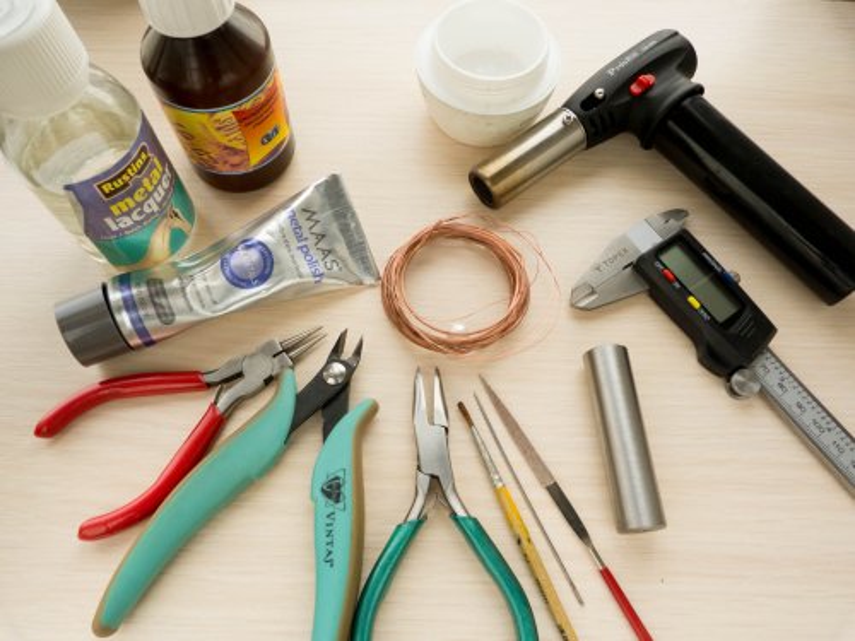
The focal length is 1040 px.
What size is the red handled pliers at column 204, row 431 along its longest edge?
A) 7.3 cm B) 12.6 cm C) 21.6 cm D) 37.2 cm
B
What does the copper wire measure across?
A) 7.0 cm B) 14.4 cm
A
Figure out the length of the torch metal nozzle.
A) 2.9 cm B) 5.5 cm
B
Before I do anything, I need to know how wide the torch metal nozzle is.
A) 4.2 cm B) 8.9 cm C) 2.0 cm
C
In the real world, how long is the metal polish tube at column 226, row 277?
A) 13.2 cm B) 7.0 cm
A
